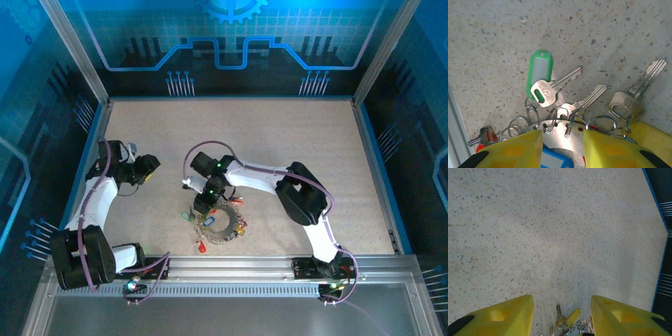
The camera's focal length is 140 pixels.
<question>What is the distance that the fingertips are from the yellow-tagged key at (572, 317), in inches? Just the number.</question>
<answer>8.7</answer>
